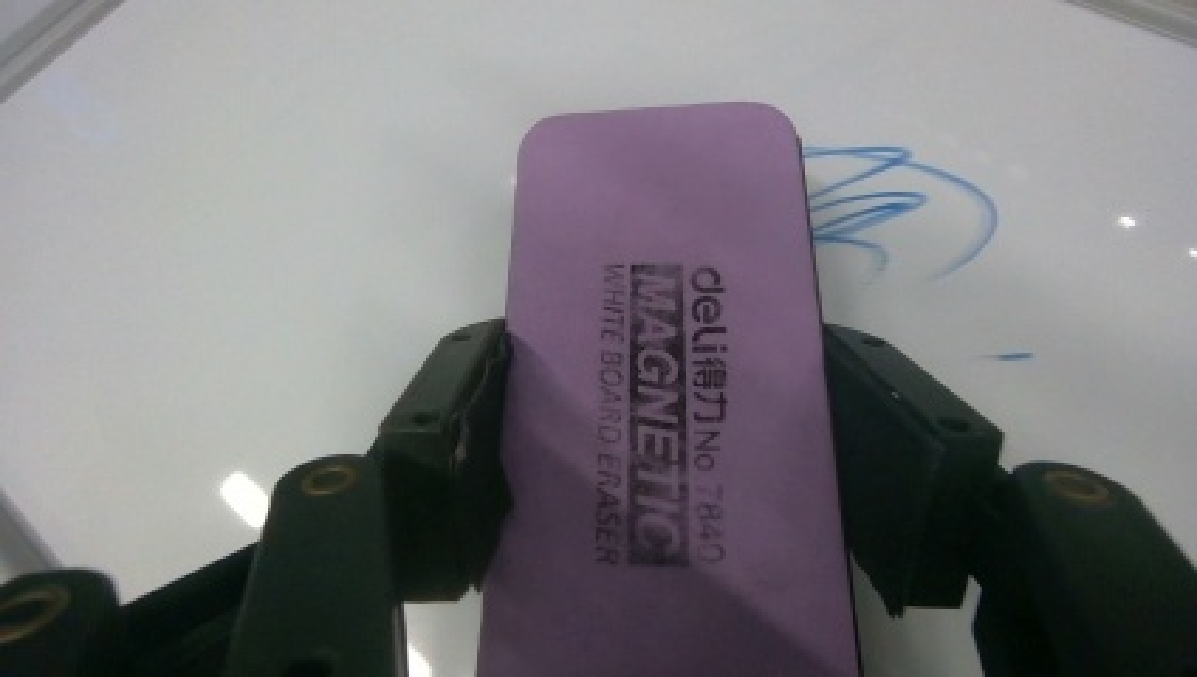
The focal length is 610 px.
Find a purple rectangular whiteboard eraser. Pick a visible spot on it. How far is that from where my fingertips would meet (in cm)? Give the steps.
Where the fingertips would meet: at (645, 385), depth ≈ 11.2 cm
Purple rectangular whiteboard eraser: at (667, 571), depth ≈ 7.7 cm
Forward = object depth − fingertip depth = 7.7 − 11.2 = -3.5 cm
Right of the fingertips ≈ 0.0 cm
Down from the fingertips ≈ 2.1 cm
Distance = √(forward² + right² + down²) = √((-3.5)² + 0.0² + 2.1²) = 4.1 cm
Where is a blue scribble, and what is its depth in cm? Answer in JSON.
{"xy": [879, 207], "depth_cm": 13.0}
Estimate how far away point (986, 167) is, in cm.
13.0
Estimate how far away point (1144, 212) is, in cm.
12.3
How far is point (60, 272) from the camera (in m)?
0.150
